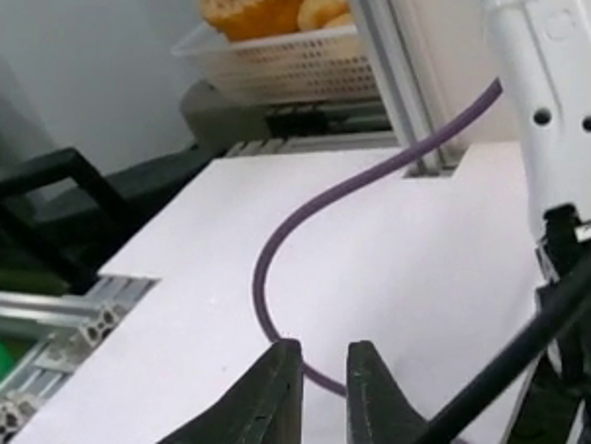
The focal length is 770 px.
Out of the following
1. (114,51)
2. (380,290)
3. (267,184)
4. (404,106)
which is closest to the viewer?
(380,290)

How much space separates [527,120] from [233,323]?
357 mm

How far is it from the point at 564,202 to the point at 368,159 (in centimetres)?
45.4

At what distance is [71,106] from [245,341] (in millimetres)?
2344

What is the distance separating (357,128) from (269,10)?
16.3cm

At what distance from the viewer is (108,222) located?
1.086m

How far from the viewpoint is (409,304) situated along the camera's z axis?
1.799 feet

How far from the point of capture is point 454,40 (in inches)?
24.69

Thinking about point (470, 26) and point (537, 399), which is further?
point (470, 26)

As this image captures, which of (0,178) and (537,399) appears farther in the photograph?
(0,178)

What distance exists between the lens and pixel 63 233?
116.2 centimetres

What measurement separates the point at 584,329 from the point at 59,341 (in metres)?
0.520

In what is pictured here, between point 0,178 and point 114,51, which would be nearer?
point 0,178

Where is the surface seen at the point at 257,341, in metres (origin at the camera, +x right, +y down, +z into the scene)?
(-0.028, 0.091, 0.585)

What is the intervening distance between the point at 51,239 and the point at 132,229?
0.510 ft

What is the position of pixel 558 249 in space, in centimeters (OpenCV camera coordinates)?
(10.4, 1.1, 29.7)

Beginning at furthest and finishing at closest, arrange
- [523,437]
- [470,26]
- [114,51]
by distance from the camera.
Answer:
[114,51] → [470,26] → [523,437]

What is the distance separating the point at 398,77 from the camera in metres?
0.650

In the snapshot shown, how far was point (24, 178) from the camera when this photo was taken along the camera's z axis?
38.80 inches

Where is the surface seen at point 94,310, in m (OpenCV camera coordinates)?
(-0.181, 0.081, 0.711)

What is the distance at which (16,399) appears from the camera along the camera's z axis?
0.636 meters

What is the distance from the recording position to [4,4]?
101.01 inches

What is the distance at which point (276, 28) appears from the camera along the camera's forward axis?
0.886 meters
